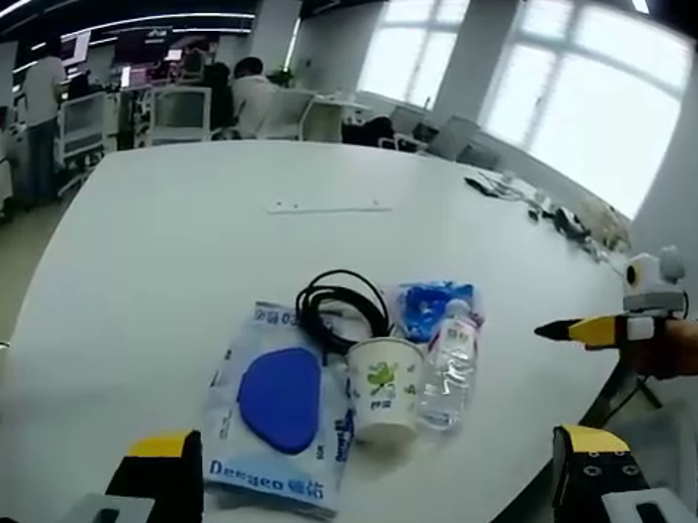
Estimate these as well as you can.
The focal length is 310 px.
**Question:** Estimate the paper cup at pixel 386,387's real width, not how big it looks in the image. Reply in plain English.
**Answer:** The paper cup at pixel 386,387 measures 61 mm across.

**Question:** Please, the length of the paper cup at pixel 386,387? Reply in plain English.
**Answer:** In real life, the paper cup at pixel 386,387 is about 94 mm long.

**Question:** Could you figure out which of the table at pixel 162,248 and the paper cup at pixel 386,387 is farther away? Reply in plain English.
**Answer:** From the camera's viewpoint, the farther of the table at pixel 162,248 and the paper cup at pixel 386,387 is the table.

**Question:** Which one is closer to the lens, the blue bag at pixel 425,303 or the blue-printed packet at pixel 280,409, in this image? Reply in plain English.
**Answer:** Of the blue bag at pixel 425,303 and the blue-printed packet at pixel 280,409, the one in front from the camera's view is the blue-printed packet.

